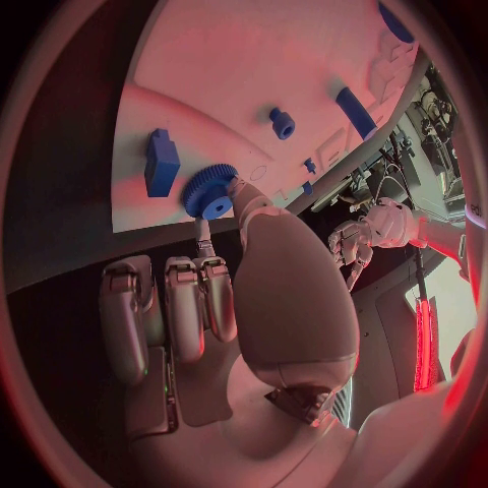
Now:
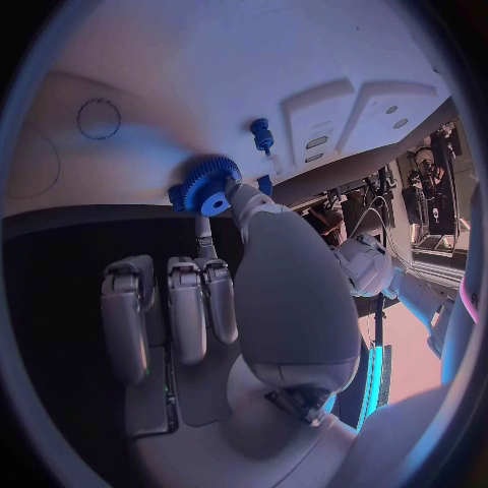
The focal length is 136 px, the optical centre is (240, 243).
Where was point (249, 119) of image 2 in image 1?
[304, 160]
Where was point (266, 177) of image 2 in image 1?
[308, 182]
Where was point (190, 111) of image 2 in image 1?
[286, 164]
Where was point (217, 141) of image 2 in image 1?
[290, 173]
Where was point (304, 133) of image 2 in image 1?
[327, 156]
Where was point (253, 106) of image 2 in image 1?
[306, 155]
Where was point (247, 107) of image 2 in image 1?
[304, 156]
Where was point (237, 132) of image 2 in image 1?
[299, 167]
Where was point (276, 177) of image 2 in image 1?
[312, 180]
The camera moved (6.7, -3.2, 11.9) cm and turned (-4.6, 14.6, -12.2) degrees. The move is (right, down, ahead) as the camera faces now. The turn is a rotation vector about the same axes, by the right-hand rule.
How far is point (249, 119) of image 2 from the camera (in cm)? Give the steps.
Match in image 1: (304, 160)
Lens distortion: too large to triangulate
Depth ~ 8.2 cm
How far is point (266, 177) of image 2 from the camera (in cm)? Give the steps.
Match in image 1: (308, 182)
Lens distortion: too large to triangulate
Depth ~ 19.0 cm
